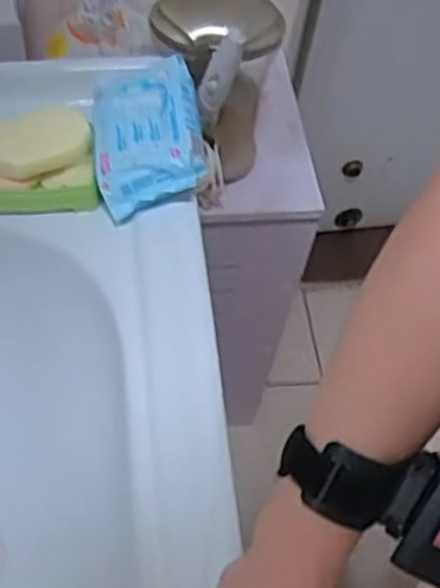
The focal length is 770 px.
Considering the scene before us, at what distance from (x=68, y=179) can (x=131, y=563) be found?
0.329 metres

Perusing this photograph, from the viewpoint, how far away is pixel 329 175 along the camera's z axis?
1.398 meters

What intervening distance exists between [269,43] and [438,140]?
71.0cm

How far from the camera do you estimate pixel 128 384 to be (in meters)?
0.671

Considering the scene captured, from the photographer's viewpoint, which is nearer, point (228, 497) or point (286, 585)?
point (286, 585)

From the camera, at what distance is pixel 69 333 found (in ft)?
2.201

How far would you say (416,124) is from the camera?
1.365 m

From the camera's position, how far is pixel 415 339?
33.8 cm

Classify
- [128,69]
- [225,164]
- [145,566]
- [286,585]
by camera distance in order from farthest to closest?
1. [225,164]
2. [128,69]
3. [145,566]
4. [286,585]

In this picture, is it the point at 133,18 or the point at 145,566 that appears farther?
the point at 133,18

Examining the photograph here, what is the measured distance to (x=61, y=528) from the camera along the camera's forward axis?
0.628 metres

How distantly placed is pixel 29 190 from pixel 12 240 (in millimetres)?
47

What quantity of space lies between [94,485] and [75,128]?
307mm

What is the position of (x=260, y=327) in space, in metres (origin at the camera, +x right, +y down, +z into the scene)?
(0.054, 0.048, 1.088)

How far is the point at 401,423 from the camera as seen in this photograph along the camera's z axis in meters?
0.347

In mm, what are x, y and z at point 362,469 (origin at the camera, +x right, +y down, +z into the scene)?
(63, 79, 349)

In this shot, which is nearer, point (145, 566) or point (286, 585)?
point (286, 585)

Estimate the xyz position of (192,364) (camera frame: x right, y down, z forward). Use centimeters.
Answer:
(-2.4, 6.1, 66.7)

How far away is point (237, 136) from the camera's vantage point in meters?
0.870

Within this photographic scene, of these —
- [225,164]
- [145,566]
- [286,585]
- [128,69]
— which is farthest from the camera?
[225,164]

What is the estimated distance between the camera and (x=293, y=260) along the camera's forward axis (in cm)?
98.1

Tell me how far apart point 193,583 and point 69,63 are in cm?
46.6

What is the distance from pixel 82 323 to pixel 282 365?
2.541ft
